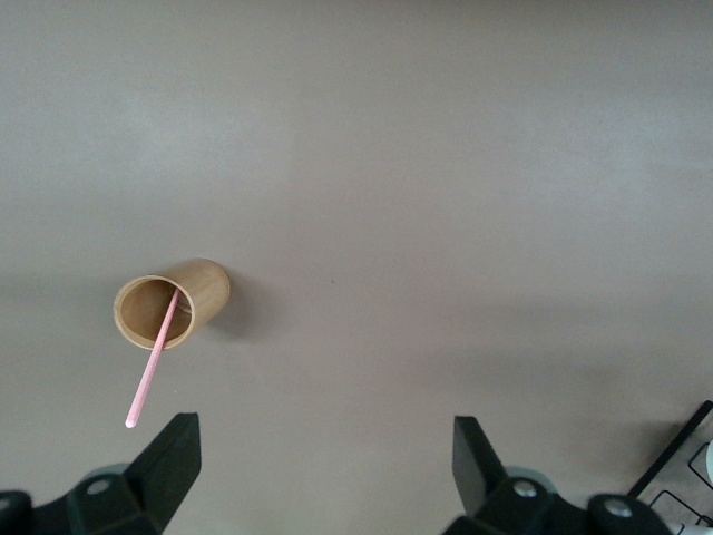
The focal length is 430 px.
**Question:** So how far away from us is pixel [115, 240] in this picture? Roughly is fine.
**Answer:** 545 mm

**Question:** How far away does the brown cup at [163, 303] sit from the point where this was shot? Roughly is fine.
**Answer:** 518 mm

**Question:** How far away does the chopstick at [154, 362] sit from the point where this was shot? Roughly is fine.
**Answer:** 418 mm

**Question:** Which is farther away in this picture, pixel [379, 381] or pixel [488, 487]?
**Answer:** Pixel [379, 381]

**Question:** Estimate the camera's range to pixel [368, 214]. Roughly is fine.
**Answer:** 541 mm

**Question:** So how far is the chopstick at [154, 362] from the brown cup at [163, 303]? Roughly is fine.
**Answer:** 118 mm

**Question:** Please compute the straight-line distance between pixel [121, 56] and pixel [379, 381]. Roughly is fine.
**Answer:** 514 mm

